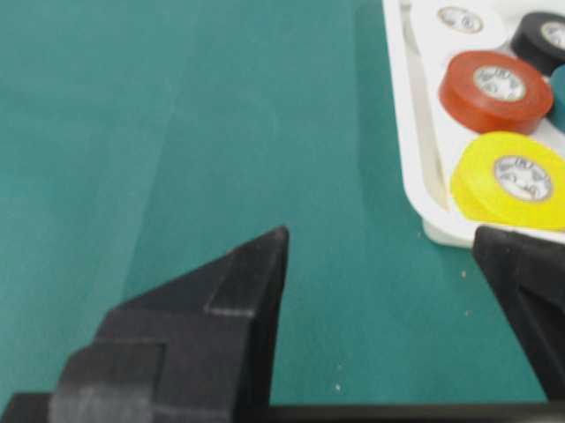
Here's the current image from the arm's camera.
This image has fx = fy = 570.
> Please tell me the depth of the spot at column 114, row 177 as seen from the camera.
32.4 centimetres
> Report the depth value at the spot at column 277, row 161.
35.0 centimetres
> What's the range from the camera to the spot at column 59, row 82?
36.5 centimetres
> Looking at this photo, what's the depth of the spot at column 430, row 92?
41.1 centimetres
